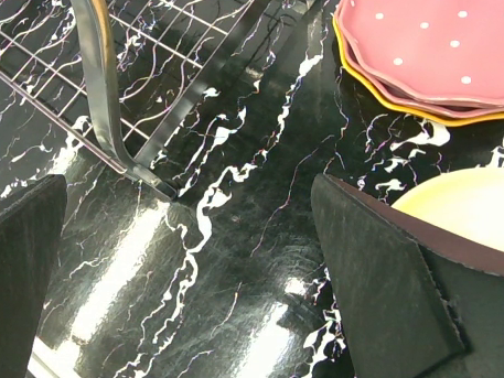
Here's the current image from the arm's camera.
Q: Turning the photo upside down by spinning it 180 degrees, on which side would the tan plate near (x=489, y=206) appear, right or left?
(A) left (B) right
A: A
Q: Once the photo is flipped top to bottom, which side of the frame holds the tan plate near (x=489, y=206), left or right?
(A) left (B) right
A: B
